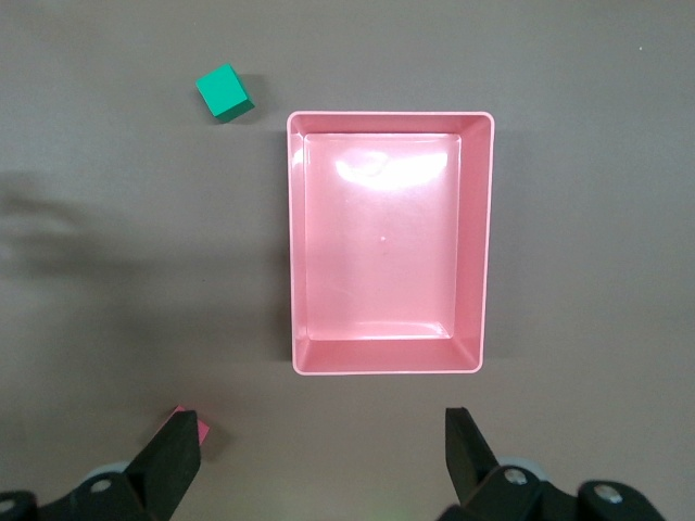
Question: Is the pink bin at pixel (295,238) out past 30 cm from the camera? Reply YES or NO.
Answer: YES

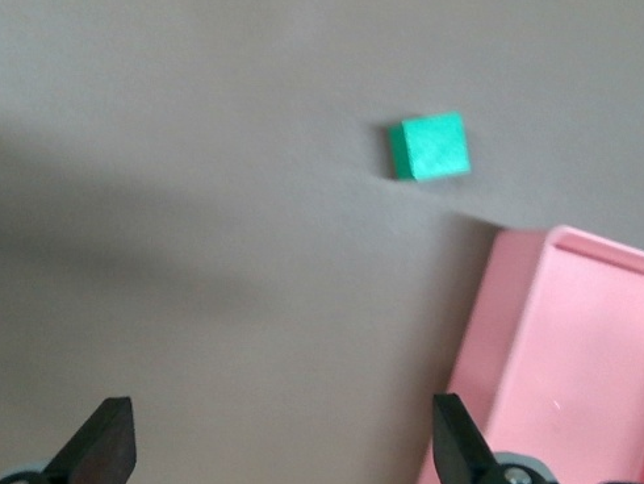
Question: Is the pink tray at pixel (577,295) out past 40 cm from the camera? Reply YES or NO.
Answer: YES

